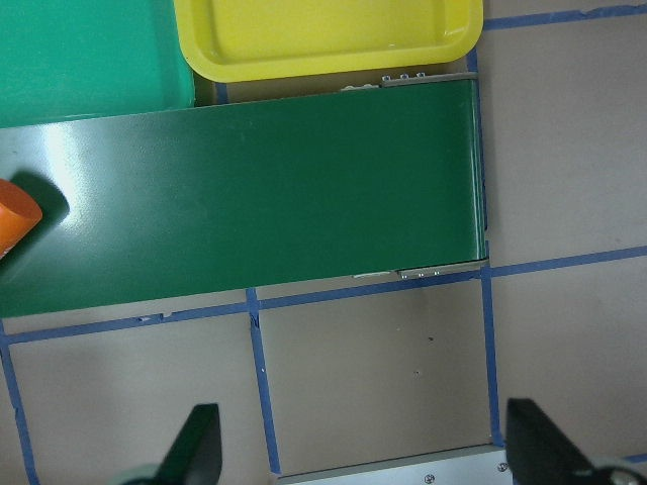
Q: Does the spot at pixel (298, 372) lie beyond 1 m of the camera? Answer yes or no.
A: no
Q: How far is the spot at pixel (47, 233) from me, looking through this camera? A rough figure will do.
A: around 0.37 m
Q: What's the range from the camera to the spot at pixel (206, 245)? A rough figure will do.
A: around 0.38 m
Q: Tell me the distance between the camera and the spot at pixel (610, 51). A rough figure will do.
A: around 0.45 m
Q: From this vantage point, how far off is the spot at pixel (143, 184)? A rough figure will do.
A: around 0.37 m
